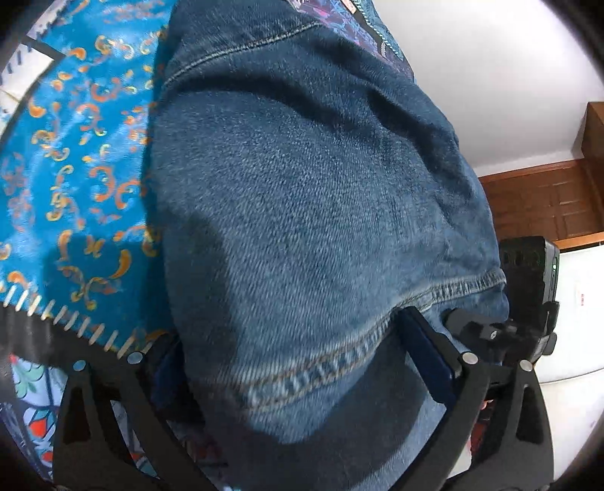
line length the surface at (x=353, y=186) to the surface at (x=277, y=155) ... 3.2 cm.
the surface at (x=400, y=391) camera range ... 8.5 cm.
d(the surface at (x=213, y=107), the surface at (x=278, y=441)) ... 12.3 cm.
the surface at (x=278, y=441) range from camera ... 6.0 cm.
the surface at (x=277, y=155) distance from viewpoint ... 7.4 cm.
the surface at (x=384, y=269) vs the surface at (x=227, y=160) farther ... The surface at (x=384, y=269).
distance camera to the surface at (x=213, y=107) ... 6.9 cm.
